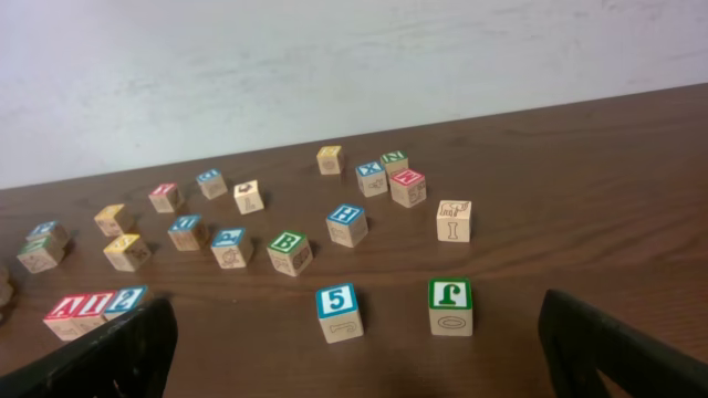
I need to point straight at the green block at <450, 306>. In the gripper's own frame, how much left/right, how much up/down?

70 millimetres right, 104 millimetres down.

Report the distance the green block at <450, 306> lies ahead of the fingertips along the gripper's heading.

About 126 millimetres.

